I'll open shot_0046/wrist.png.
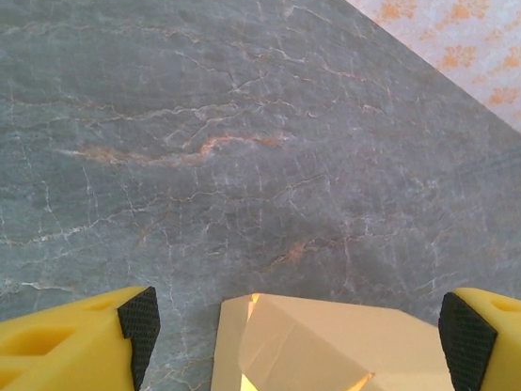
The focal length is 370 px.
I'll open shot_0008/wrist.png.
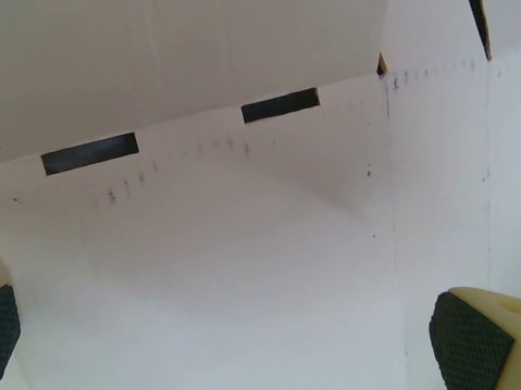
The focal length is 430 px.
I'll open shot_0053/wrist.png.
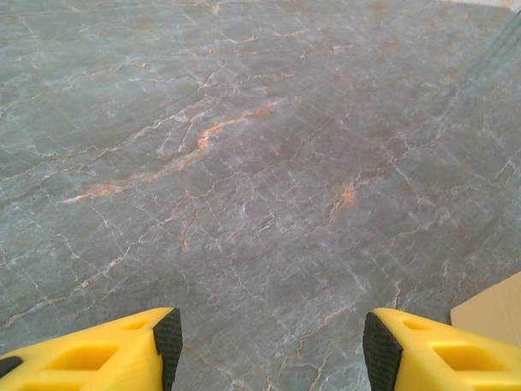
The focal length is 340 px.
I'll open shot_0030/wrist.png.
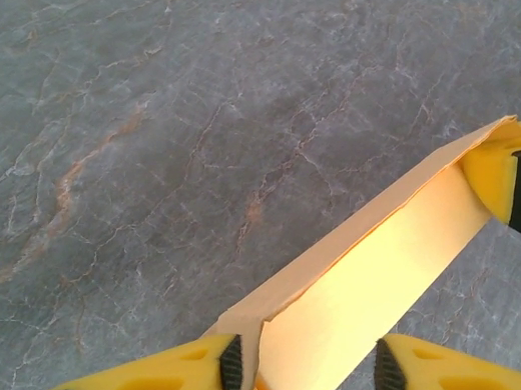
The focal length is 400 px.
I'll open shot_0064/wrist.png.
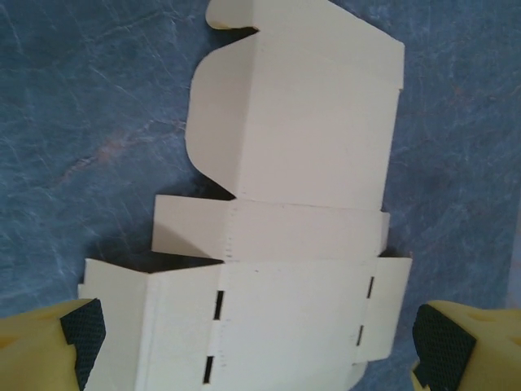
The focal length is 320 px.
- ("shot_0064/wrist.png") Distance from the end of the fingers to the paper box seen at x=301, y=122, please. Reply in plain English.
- Straight-line range from the fingertips to the paper box seen at x=301, y=122: 5.9 inches.
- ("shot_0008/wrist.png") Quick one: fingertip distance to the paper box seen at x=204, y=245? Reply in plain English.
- The paper box seen at x=204, y=245 lies roughly 0.9 inches from the fingertips.
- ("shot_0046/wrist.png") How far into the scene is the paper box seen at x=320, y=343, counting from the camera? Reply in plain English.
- The estimated depth of the paper box seen at x=320, y=343 from the camera is 6.9 inches.
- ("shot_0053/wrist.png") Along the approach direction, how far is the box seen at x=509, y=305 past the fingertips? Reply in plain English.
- The approach-axis offset between the TCP and the box seen at x=509, y=305 is 2.4 inches.
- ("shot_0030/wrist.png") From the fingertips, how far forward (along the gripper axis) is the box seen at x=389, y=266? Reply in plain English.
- The forward offset of the box seen at x=389, y=266 from the gripper's fingertips along the gripper's pointing direction is 2.6 inches.
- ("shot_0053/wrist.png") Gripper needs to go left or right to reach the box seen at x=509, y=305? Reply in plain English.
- To line up with the box seen at x=509, y=305, the gripper must shift right.
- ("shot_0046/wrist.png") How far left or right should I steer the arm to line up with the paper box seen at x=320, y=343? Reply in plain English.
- With respect to the gripper tips, the lateral displacement of the paper box seen at x=320, y=343 is 0.4 inches right.
